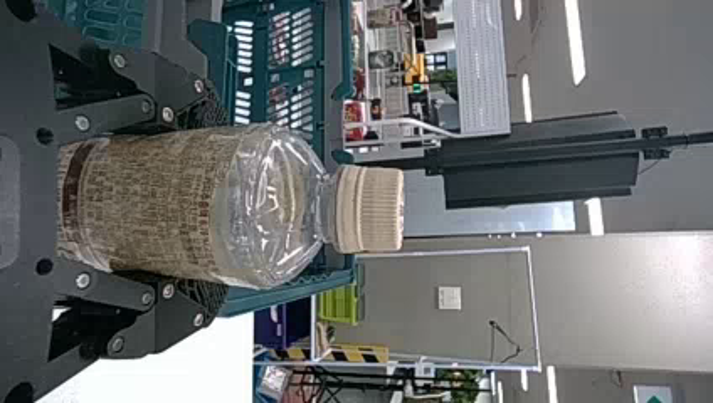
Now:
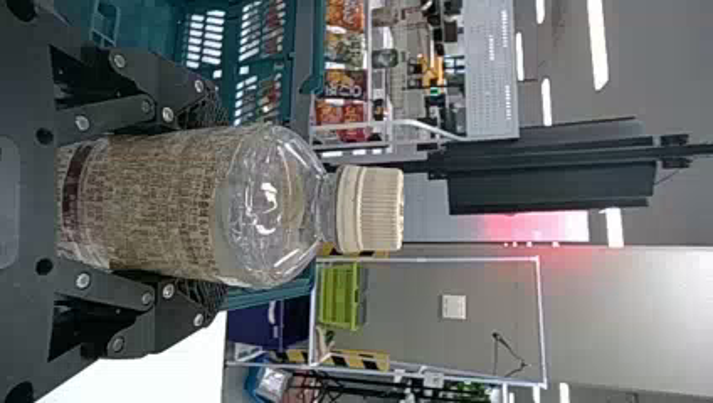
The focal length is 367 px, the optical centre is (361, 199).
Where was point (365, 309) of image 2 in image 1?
[364, 304]
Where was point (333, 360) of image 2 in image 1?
[333, 355]
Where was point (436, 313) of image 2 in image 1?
[432, 304]
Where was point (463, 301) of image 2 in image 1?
[458, 292]
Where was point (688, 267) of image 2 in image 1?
[667, 251]
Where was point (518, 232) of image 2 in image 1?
[505, 224]
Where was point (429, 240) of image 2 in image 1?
[424, 235]
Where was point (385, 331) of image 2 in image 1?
[384, 325]
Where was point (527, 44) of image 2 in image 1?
[507, 41]
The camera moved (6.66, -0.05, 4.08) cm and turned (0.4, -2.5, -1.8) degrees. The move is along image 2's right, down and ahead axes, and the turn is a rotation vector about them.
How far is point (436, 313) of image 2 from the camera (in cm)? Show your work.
Match in image 1: (432, 304)
Lens distortion: small
With the camera's turn undone = (432, 304) rotated by (-0.4, 2.5, 1.8) degrees = (445, 310)
Disparity in x = 445 - 436 = 9 px, too small to triangulate
Estimated depth: about 204.9 cm
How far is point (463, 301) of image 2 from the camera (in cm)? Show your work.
Match in image 1: (458, 292)
Lens distortion: small
With the camera's turn undone = (458, 292) rotated by (-0.4, 2.5, 1.8) degrees = (472, 299)
Disparity in x = 472 - 463 = 9 px, too small to triangulate
Estimated depth: about 201.9 cm
